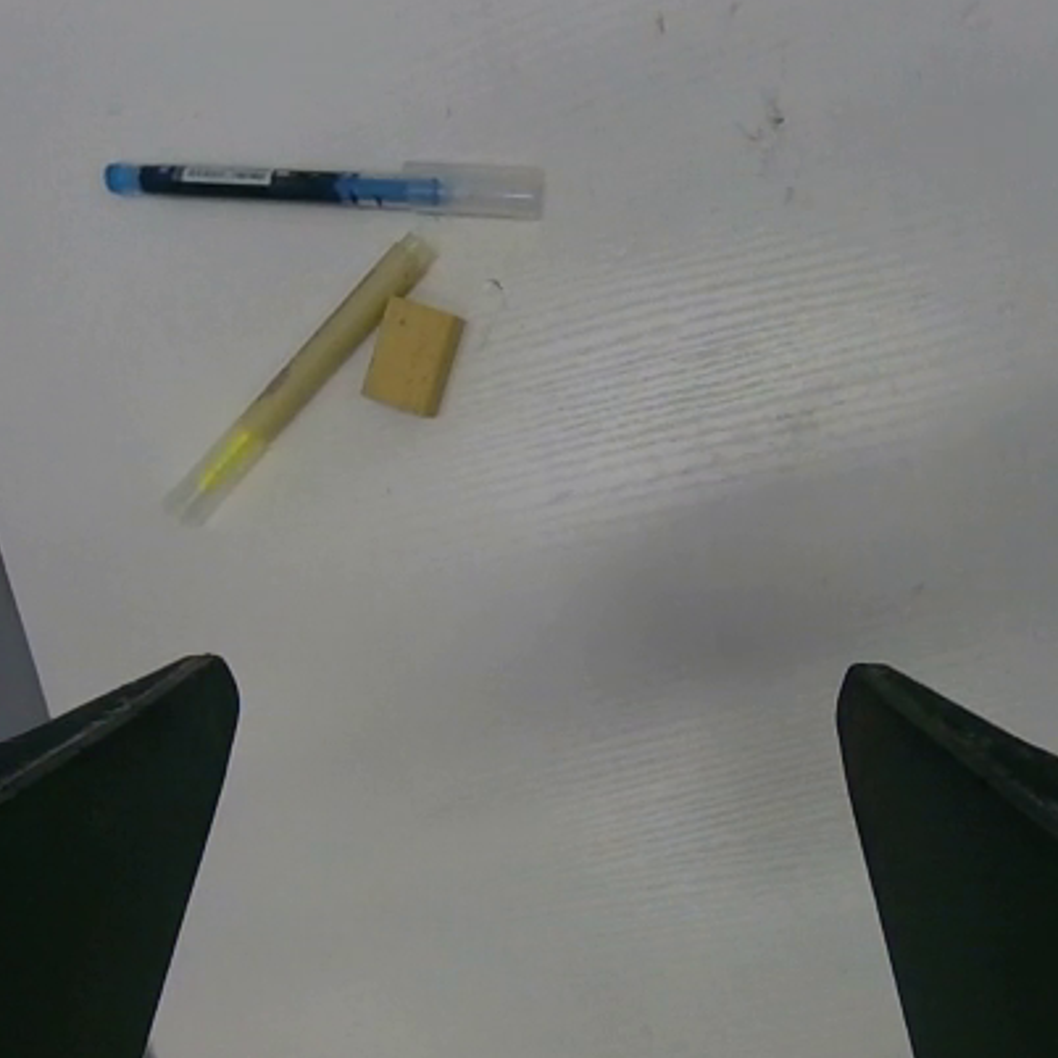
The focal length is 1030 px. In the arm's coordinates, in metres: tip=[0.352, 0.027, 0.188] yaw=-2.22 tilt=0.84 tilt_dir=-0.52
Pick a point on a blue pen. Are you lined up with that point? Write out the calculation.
Blue pen: at (430, 185)
Spot straight below the gripper: (637, 590)
Gap right in the picture ≈ -0.064 m
Gap up in the picture ≈ 0.124 m
Picture right, in the arm's axes = (cos(yaw), sin(yaw)) = (cos(-2.22), sin(-2.22)) = (-0.605, -0.797)
Picture up, in the arm's axes = (-sin(yaw), cos(yaw)) = (0.797, -0.605)
Move = gap right · picture right + gap up · picture up = -0.064 · (-0.605, -0.797) + 0.124 · (0.797, -0.605) = (0.138, -0.024) m
New position = tip + move = (0.352, 0.027) + (0.138, -0.024) = (0.490, 0.003) m
Distance to move = √(0.138² + (-0.024)²) = 0.140 m
Lined up (within 0.02 m)? 0.140 ≥ 0.02, so no
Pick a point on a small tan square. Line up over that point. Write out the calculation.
Small tan square: at (417, 338)
Spot straight below the gripper: (637, 590)
Gap right in the picture ≈ -0.067 m
Gap up in the picture ≈ 0.076 m
Picture right, in the arm's axes = (cos(yaw), sin(yaw)) = (cos(-2.22), sin(-2.22)) = (-0.605, -0.797)
Picture up, in the arm's axes = (-sin(yaw), cos(yaw)) = (0.797, -0.605)
Move = gap right · picture right + gap up · picture up = -0.067 · (-0.605, -0.797) + 0.076 · (0.797, -0.605) = (0.101, 0.007) m
New position = tip + move = (0.352, 0.027) + (0.101, 0.007) = (0.453, 0.034) m
Distance to move = √(0.101² + 0.007²) = 0.101 m
Lined up before the move (within 0.02 m)? 0.101 ≥ 0.02, so no
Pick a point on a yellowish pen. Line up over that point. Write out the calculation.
Yellowish pen: at (235, 453)
Spot straight below the gripper: (637, 590)
Gap right in the picture ≈ -0.130 m
Gap up in the picture ≈ 0.042 m
Picture right, in the arm's axes = (cos(yaw), sin(yaw)) = (cos(-2.22), sin(-2.22)) = (-0.605, -0.797)
Picture up, in the arm's axes = (-sin(yaw), cos(yaw)) = (0.797, -0.605)
Move = gap right · picture right + gap up · picture up = -0.130 · (-0.605, -0.797) + 0.042 · (0.797, -0.605) = (0.112, 0.078) m
New position = tip + move = (0.352, 0.027) + (0.112, 0.078) = (0.464, 0.105) m
Distance to move = √(0.112² + 0.078²) = 0.136 m
Lined up before the move (within 0.02 m)? 0.136 ≥ 0.02, so no
